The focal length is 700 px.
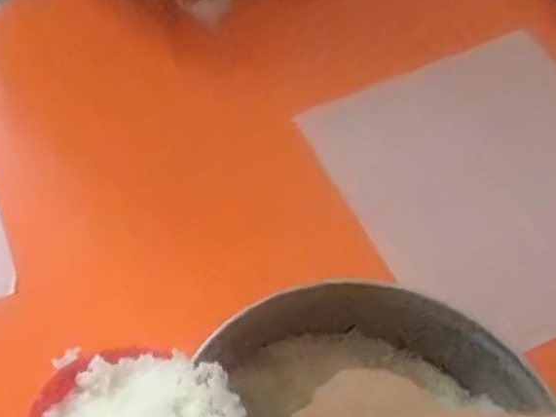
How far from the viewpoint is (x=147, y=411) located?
0.315 meters

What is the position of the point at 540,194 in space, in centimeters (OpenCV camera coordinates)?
(22.0, -1.0, 66.3)

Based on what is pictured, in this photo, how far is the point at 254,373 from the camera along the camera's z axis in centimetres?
48.9

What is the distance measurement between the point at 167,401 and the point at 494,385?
22.8 cm

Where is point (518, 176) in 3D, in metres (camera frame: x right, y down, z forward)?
(0.202, -0.026, 0.664)

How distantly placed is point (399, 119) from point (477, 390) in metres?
0.298

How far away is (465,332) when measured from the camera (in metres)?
0.453

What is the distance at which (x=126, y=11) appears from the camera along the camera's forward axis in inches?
26.55

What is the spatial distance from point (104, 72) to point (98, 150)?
3.08 inches

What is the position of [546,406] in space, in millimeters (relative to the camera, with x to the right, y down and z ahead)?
(152, 116, 438)

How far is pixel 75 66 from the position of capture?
66.7 cm

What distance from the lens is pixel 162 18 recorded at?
26.48 inches

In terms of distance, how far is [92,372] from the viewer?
331 millimetres

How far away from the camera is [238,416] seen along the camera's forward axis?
310 millimetres

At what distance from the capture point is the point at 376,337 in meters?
0.489
